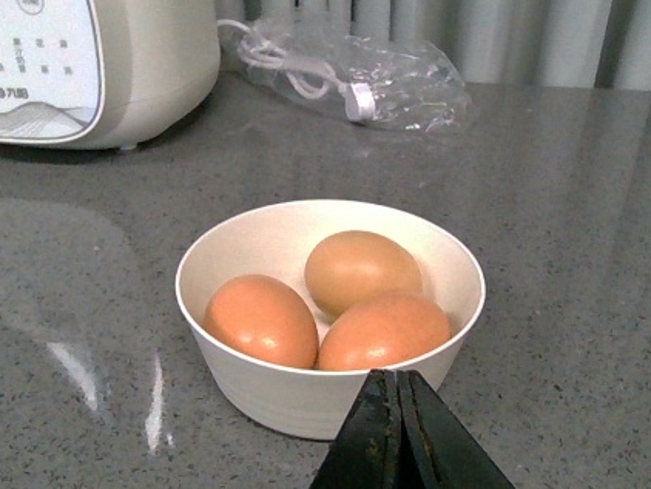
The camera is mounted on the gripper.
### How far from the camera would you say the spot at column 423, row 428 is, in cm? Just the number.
8.2

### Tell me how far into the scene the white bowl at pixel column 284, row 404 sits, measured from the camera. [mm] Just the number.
205

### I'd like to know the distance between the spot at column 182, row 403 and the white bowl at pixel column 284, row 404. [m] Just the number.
0.055

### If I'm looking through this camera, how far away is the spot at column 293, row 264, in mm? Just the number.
286

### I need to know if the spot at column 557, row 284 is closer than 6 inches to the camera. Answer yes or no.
no

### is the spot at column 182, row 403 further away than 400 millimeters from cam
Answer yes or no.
no

